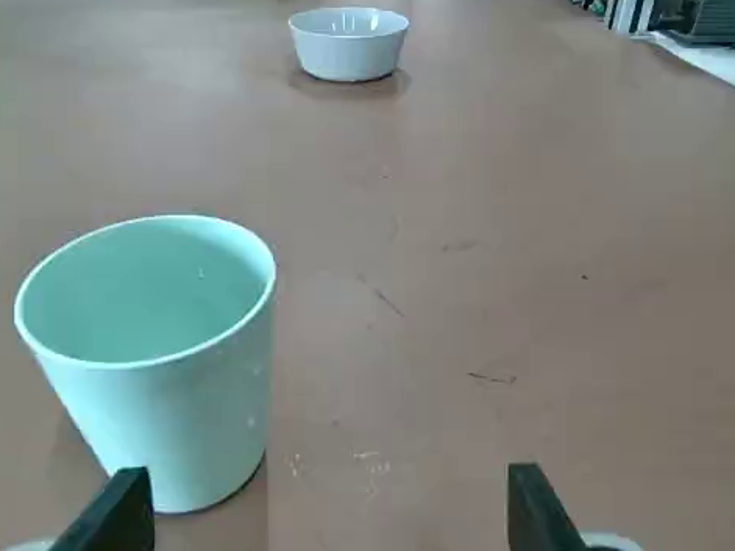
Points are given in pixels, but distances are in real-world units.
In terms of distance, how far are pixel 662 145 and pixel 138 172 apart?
399 millimetres

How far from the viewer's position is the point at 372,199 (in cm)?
39.6

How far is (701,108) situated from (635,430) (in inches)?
16.43

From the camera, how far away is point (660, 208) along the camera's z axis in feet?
1.28

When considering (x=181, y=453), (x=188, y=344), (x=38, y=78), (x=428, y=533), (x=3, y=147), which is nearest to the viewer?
(x=181, y=453)

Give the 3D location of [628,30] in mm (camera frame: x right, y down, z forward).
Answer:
(317, -298, 720)

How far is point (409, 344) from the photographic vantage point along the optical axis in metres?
0.28

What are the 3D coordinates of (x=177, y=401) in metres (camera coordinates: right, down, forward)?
(-0.053, 0.035, 0.170)

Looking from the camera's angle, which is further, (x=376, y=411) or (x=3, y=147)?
(x=3, y=147)

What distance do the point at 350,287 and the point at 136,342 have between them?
0.389 feet

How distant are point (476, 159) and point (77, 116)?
1.095 feet

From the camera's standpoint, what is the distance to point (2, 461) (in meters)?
0.23

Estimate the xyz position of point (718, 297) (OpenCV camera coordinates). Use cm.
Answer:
(18.4, 1.1, 31.6)

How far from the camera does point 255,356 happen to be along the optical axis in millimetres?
185

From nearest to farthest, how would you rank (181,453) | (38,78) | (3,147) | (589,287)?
(181,453)
(589,287)
(3,147)
(38,78)

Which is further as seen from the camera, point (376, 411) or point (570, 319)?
point (570, 319)

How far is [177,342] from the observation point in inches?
9.45

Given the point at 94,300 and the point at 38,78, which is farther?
the point at 38,78

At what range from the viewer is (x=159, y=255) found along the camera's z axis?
0.22 metres

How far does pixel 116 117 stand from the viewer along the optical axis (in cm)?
50.0

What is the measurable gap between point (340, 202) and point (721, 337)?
0.23 m

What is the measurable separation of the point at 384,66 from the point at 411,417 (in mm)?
419

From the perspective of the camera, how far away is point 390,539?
8.08 inches
